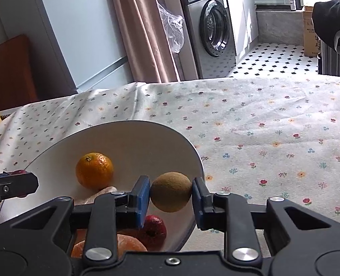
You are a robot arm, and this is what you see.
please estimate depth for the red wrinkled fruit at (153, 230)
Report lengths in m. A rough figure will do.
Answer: 0.17 meters
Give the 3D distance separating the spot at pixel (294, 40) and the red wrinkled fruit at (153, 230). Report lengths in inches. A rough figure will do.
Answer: 101 inches
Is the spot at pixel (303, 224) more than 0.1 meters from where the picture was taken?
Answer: no
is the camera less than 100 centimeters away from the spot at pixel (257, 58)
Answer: no
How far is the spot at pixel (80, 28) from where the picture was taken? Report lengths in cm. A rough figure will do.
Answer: 91 centimeters
